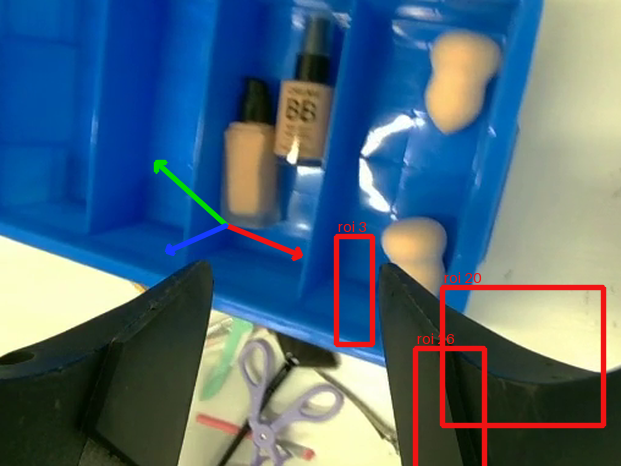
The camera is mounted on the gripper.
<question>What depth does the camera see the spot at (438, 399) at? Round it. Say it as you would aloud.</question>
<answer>Eight centimetres.</answer>
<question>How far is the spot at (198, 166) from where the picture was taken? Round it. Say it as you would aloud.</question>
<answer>Thirty centimetres.</answer>
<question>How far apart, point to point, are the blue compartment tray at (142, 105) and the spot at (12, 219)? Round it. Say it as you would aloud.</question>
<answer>Twelve centimetres.</answer>
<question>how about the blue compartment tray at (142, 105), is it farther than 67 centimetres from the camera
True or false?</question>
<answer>False.</answer>
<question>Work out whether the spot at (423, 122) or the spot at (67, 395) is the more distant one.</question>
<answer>The spot at (423, 122).</answer>
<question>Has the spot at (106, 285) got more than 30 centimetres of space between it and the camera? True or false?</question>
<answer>True.</answer>
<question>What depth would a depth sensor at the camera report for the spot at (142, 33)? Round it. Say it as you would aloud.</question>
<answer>Thirty-three centimetres.</answer>
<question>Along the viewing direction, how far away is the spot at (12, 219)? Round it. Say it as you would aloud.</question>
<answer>Thirty-four centimetres.</answer>
